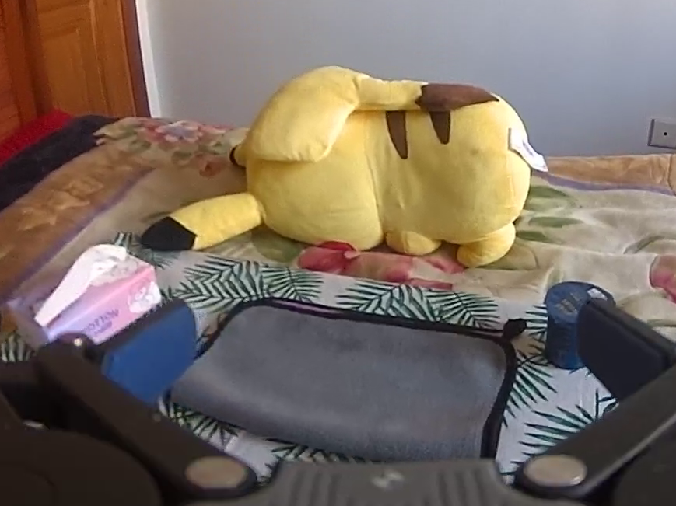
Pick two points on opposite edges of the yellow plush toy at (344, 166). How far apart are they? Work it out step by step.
Actual size ~ 21.9 cm
Edges: (341, 241), (349, 70)
Size in pixels = sqrt((349 - 341)**2 + (241 - 70)**2) = 171 px
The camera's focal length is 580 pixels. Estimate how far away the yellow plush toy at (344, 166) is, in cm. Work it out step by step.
Depth = focal length * actual size / size in pixels = 580 * 21.9 / 171 = 74.3 cm
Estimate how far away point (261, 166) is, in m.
0.73
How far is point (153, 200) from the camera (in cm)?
83.9
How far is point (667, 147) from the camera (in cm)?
156.7
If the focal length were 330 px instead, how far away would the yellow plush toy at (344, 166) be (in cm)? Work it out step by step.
Depth = focal length * actual size / size in pixels = 330 * 21.9 / 171 = 42.3 cm
